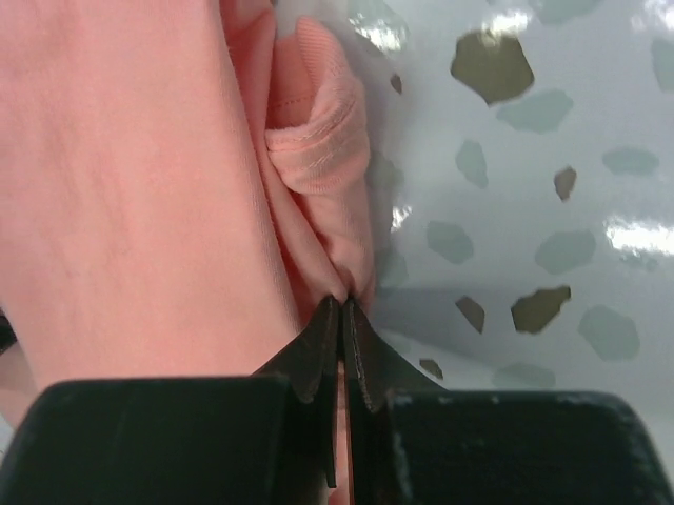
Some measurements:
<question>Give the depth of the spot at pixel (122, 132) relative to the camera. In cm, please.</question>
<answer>13.4 cm</answer>
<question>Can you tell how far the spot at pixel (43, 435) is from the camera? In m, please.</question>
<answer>0.031 m</answer>
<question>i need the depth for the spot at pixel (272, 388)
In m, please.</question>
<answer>0.034 m</answer>
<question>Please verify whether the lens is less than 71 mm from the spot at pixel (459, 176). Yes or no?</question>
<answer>no</answer>
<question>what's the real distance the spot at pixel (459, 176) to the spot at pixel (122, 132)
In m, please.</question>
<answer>0.108 m</answer>
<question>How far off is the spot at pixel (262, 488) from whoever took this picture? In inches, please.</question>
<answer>1.2 in</answer>
